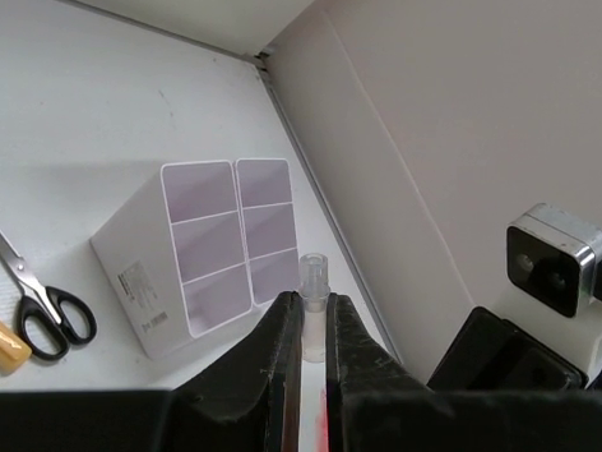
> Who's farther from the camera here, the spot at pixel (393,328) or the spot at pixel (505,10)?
spot at pixel (393,328)
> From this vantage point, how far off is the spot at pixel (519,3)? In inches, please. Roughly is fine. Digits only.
29
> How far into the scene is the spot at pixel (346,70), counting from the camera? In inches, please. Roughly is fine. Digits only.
36
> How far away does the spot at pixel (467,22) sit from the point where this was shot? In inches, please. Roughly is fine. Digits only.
31
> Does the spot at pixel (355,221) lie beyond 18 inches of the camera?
Yes.
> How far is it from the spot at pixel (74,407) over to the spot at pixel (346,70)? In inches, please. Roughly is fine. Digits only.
37
